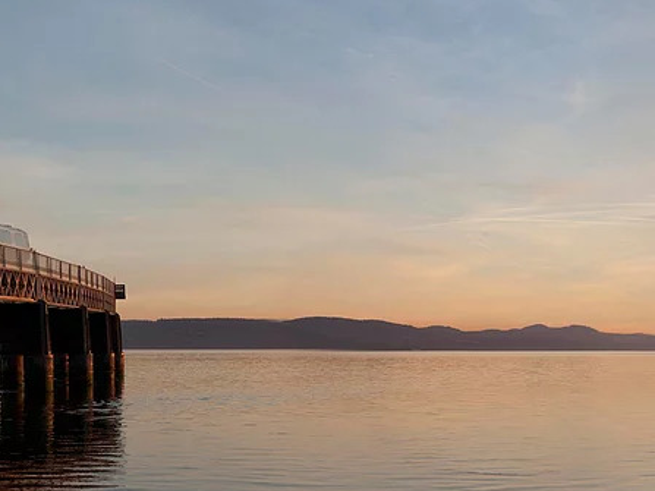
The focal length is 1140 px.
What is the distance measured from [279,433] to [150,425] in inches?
288

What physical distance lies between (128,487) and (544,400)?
176ft

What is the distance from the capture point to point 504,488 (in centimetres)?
2985

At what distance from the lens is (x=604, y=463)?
37.1m

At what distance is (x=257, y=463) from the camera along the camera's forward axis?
114 feet

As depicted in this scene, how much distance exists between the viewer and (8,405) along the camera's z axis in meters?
67.4

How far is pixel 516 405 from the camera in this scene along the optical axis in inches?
2858

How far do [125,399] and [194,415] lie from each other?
1954cm

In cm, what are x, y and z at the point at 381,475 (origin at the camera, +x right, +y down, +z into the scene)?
(149, 651, 3228)

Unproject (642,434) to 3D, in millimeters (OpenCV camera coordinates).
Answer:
(13301, 8105, 50093)

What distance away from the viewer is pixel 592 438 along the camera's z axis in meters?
47.0

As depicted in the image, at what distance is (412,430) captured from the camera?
5036 cm

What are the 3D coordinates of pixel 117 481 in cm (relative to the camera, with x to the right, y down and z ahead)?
(-565, 637, 3002)

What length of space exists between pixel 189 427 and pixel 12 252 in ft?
105

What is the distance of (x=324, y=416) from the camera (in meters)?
58.7

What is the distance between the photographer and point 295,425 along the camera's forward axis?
52.1m

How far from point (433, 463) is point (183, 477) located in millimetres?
8876
